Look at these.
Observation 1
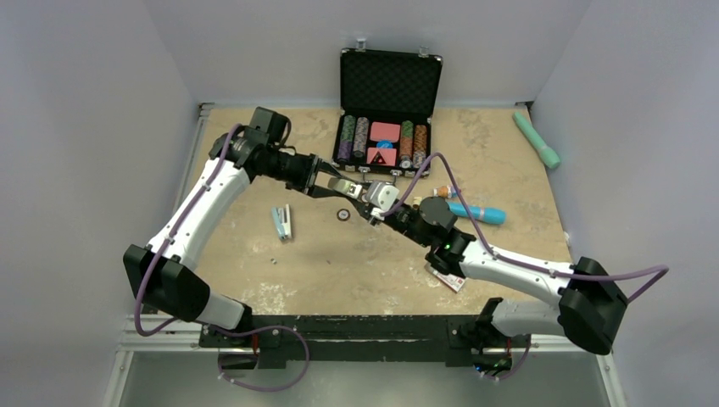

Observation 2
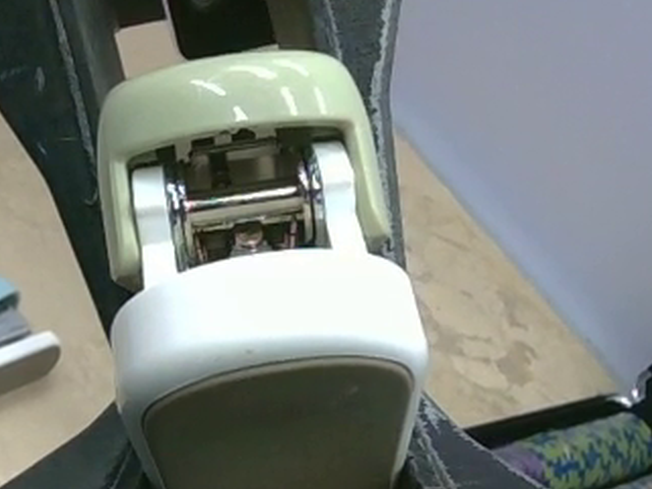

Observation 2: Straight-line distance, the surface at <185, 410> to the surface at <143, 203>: 2.0cm.
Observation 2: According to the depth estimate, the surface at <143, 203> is 8.4cm from the camera.
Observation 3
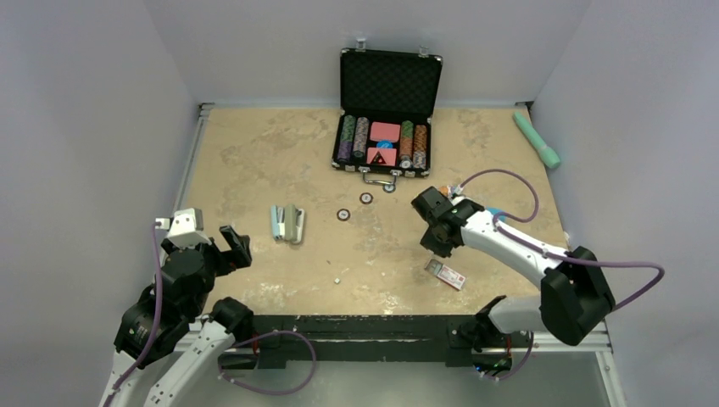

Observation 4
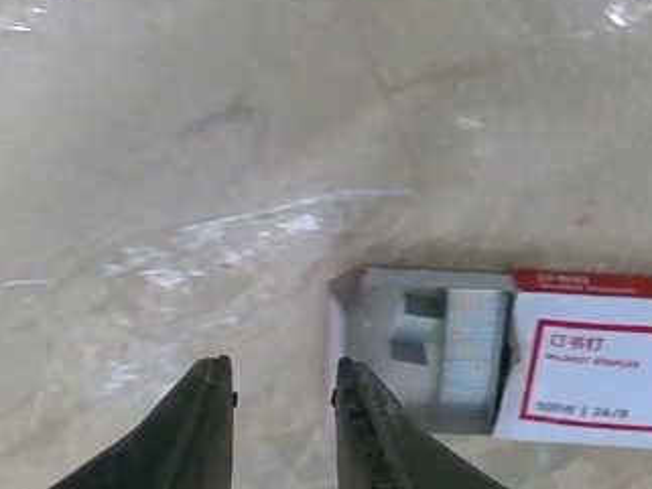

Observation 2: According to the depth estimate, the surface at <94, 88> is 11.9cm from the camera.
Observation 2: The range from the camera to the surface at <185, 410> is 8.0cm.
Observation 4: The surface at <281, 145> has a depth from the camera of 17.9cm.
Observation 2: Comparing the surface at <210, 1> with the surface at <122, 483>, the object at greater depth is the surface at <210, 1>.
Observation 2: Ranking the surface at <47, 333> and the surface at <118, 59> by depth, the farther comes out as the surface at <47, 333>.
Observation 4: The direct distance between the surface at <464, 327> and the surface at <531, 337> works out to 1.4cm.
